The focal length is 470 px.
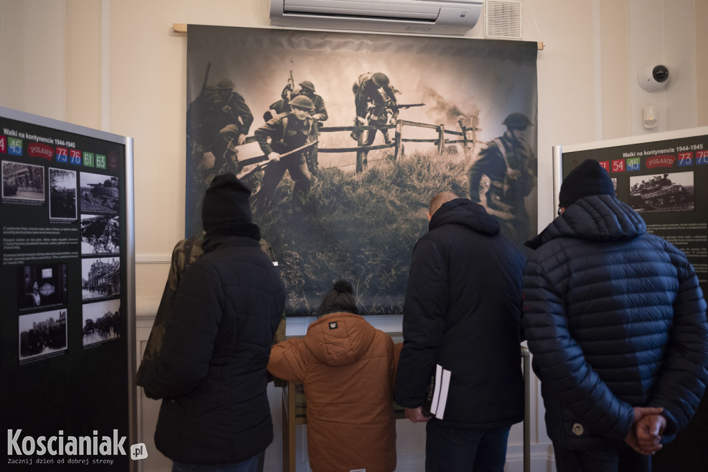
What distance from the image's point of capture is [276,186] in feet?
8.99

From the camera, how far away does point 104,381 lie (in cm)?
211

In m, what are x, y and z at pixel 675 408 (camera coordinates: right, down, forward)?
(0.95, 0.51, 1.40)

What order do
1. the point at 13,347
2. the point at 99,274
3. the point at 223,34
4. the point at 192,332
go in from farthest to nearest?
the point at 223,34, the point at 99,274, the point at 13,347, the point at 192,332

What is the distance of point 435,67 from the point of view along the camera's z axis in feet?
9.53

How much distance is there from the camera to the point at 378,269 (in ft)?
9.25

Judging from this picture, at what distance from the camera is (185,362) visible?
4.52ft

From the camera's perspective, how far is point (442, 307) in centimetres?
173

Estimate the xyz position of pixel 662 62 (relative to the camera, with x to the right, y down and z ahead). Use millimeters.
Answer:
(2017, -1134, 3092)

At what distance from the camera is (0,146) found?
170 cm

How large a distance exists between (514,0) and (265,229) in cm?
212

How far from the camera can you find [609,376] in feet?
4.66

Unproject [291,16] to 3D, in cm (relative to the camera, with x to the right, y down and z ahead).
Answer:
(-36, -127, 274)

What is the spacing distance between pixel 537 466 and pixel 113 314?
2.61 metres

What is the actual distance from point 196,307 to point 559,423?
117 cm

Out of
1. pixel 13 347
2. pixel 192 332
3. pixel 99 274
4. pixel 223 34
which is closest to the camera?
pixel 192 332

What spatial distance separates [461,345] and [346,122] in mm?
1600

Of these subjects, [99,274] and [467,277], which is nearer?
[467,277]

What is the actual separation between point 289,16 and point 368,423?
223 cm

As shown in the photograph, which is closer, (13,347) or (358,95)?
(13,347)

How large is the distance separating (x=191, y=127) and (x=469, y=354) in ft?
6.36

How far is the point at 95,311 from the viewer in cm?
206

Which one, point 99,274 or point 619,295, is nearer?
point 619,295
